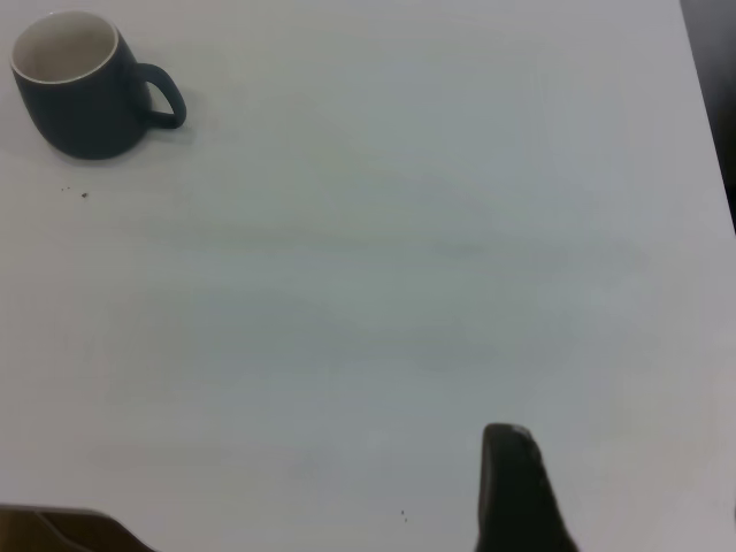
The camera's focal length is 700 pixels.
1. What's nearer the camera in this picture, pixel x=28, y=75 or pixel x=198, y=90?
pixel x=28, y=75
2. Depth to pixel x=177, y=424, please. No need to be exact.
approximately 483 mm
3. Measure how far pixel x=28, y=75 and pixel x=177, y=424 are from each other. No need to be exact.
approximately 288 mm
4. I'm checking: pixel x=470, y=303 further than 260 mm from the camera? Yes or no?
yes
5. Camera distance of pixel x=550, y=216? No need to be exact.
approximately 559 mm
